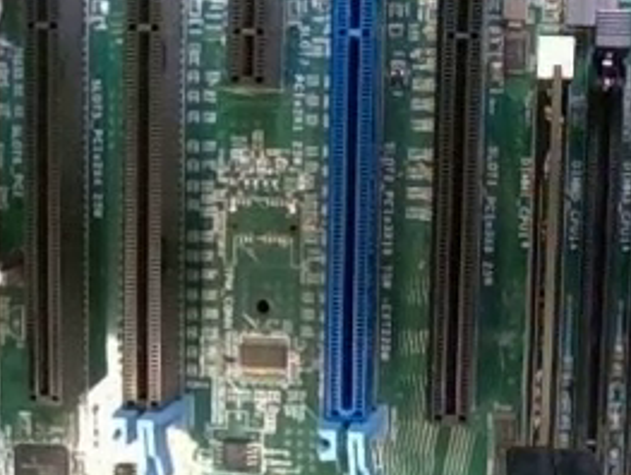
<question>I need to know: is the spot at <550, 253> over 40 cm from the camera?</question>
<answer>Nope</answer>
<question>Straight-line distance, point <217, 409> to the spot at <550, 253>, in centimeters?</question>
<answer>7.6 cm</answer>
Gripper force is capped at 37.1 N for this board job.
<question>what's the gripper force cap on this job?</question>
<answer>The gripper force cap is 37.1 N.</answer>
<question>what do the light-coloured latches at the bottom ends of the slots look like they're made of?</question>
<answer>They look like they're made of plastic.</answer>
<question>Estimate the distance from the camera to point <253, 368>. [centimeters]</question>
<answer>19.9 cm</answer>
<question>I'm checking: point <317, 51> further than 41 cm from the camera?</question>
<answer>Nope</answer>
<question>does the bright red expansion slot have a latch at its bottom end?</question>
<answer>The brightly coloured slot is blue, not red, and it does have a latch at its bottom end.</answer>
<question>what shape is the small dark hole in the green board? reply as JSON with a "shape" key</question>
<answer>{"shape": "round"}</answer>
